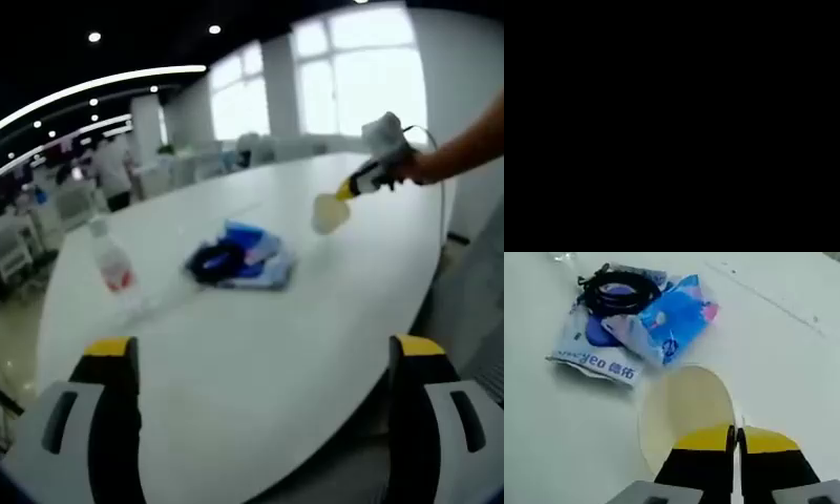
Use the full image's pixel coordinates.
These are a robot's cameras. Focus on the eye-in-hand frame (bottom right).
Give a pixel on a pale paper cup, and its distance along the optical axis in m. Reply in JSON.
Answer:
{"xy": [684, 415], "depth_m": 0.153}

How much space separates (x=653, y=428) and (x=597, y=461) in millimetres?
85

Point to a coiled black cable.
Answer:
(623, 294)

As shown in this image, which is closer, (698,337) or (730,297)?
(698,337)

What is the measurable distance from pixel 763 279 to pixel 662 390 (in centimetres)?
41.5

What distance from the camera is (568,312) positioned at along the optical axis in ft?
1.004

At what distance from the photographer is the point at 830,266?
614 millimetres

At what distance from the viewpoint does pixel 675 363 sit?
28.8 cm

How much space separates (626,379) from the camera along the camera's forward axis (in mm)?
248

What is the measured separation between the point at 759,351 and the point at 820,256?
66.2 cm

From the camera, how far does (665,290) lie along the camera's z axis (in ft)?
1.111

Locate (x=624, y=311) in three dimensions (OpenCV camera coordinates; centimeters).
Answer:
(-6.4, -8.1, 29.4)

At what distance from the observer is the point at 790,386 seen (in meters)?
0.291

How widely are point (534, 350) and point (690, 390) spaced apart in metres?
0.220

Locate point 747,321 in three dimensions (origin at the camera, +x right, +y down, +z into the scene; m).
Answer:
(0.120, -0.089, 0.357)

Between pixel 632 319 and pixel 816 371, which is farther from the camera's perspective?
pixel 816 371

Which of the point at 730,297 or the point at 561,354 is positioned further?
the point at 730,297

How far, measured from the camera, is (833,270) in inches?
23.84

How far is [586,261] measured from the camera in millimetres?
382
